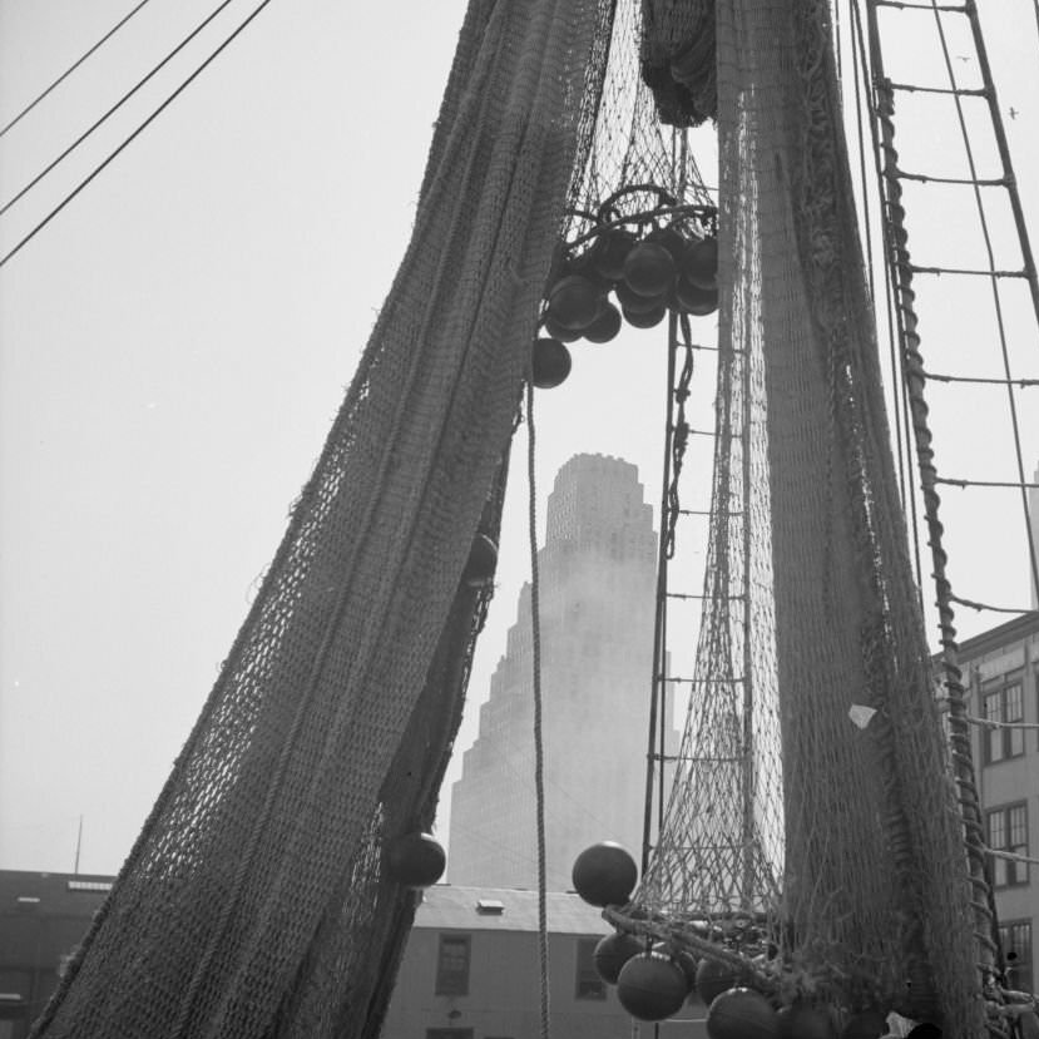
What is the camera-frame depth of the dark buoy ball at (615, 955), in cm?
539.1
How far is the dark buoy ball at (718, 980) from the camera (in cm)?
478.9
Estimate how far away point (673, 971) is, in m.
4.434
